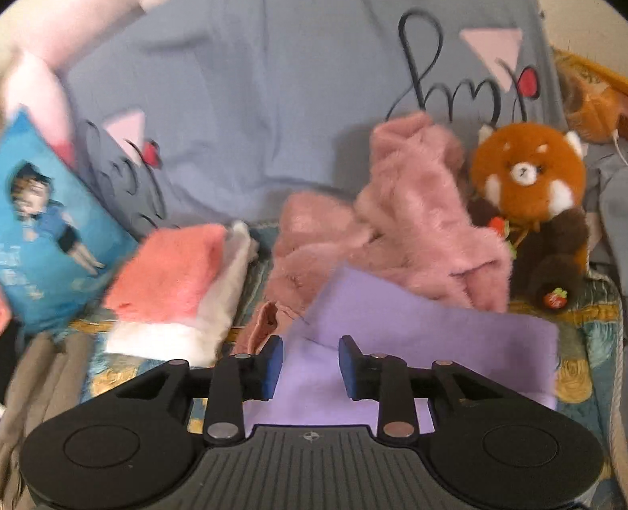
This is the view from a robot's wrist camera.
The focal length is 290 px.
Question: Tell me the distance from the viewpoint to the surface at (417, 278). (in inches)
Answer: Close to 9.9 inches.

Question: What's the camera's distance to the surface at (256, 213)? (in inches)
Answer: Somewhere near 17.9 inches.

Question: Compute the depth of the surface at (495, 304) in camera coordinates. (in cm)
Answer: Approximately 26.3 centimetres.

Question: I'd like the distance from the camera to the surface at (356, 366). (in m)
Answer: Roughly 0.094 metres.

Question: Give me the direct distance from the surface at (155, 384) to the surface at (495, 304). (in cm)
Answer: About 30.2 centimetres apart.

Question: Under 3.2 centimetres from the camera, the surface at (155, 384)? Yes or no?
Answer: no

